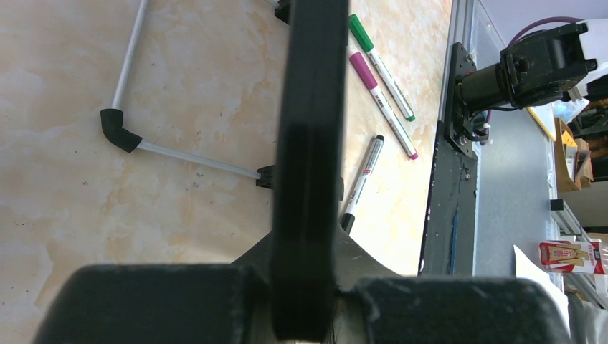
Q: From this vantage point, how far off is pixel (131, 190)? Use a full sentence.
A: From the look of it, pixel (131, 190) is 17.3 centimeters from the camera.
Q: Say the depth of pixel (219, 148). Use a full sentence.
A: The camera sees pixel (219, 148) at a depth of 21.2 centimeters.
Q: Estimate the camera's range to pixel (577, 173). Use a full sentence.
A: The picture puts pixel (577, 173) at a depth of 299.0 centimeters.
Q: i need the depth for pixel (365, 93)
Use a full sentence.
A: The picture puts pixel (365, 93) at a depth of 33.4 centimeters.
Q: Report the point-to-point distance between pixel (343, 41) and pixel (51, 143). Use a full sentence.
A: A string stretched from pixel (343, 41) to pixel (51, 143) would measure 16.9 centimeters.
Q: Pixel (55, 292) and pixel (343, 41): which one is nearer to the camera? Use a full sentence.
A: Looking at pixel (55, 292) and pixel (343, 41), the camera sits closer to pixel (343, 41).
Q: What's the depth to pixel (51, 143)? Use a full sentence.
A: Pixel (51, 143) lies at roughly 15.3 centimeters from the camera.
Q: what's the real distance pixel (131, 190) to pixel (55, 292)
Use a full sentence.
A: Between pixel (131, 190) and pixel (55, 292), the distance is 5.8 centimeters.
